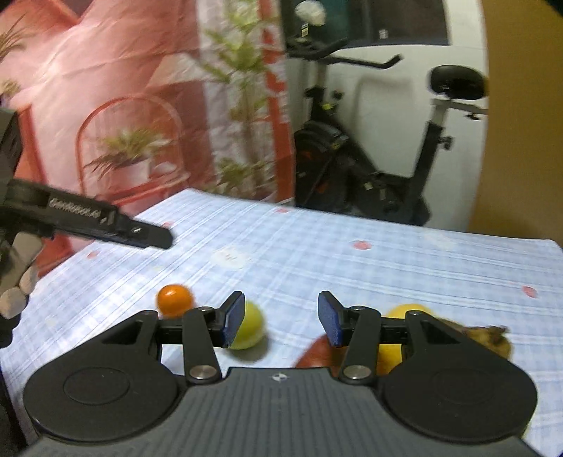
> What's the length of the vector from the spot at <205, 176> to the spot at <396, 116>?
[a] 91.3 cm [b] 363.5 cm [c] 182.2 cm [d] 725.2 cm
a
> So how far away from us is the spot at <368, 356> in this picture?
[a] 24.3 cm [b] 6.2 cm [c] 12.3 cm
b
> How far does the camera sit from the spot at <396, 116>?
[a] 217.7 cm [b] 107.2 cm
b
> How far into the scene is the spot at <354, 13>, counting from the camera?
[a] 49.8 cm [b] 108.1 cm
b
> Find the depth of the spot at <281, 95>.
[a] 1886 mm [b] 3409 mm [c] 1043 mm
c
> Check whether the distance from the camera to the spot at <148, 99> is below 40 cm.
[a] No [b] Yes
a
